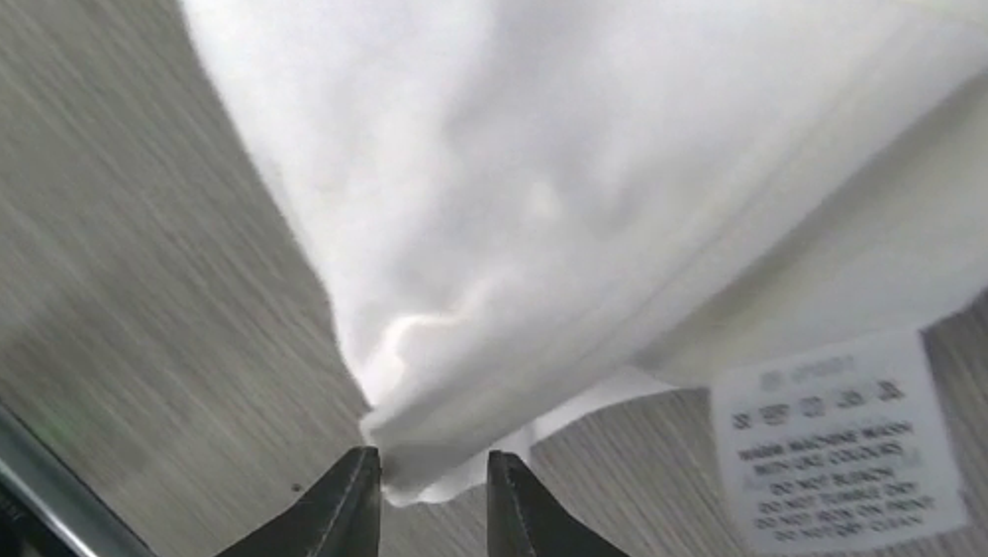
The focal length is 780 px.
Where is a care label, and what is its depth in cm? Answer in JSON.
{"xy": [838, 441], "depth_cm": 10.7}
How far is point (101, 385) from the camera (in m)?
0.241
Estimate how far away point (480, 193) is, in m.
0.117
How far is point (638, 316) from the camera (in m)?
0.118
